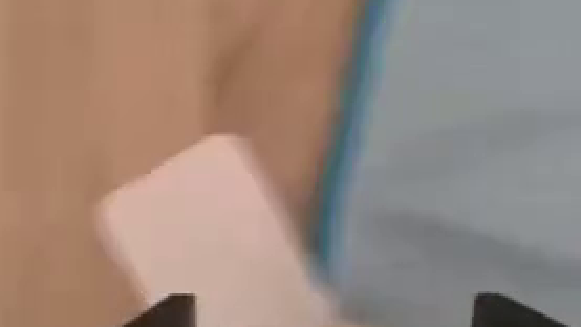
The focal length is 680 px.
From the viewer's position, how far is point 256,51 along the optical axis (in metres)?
0.15

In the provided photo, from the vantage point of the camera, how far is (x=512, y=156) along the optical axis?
0.15 m

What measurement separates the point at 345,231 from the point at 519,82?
2.02 inches

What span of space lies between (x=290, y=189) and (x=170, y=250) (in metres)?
0.03

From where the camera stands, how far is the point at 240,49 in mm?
154

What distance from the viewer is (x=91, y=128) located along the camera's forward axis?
15.0 cm

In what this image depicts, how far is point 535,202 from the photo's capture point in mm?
148

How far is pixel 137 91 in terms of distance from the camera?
152 millimetres

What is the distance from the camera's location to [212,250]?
0.476 feet

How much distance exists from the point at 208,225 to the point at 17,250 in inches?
1.63

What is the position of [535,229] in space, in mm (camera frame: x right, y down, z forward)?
(53, 14, 147)

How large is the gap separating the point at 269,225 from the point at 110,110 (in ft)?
0.14

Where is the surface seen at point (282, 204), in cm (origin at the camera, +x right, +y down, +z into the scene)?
(-0.2, 0.9, 14.7)

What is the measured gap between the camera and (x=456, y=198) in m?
0.15

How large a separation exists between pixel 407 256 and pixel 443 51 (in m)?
0.05

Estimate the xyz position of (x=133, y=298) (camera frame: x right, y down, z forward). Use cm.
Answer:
(-3.3, 2.9, 14.3)

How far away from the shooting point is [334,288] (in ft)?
0.47

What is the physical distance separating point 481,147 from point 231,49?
59 millimetres
